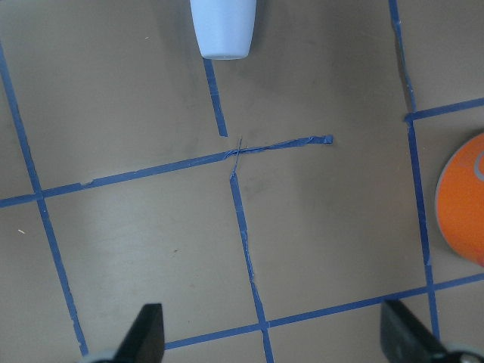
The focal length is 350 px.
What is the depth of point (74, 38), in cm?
42.0
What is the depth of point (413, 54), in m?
0.443
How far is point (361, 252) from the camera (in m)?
0.477
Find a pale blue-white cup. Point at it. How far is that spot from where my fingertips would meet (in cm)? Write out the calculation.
Where the fingertips would meet: pixel (270, 310), depth ≈ 16.0 cm
Pale blue-white cup: pixel (222, 22), depth ≈ 36.8 cm
Ahead = object depth − fingertip depth = 36.8 − 16.0 = 20.8 cm
Right of the fingertips ≈ -3.6 cm
Down from the fingertips ≈ -22.5 cm
Total distance = √(ahead² + right² + down²) = √(20.8² + (-3.6)² + (-22.5)²) = 30.9 cm
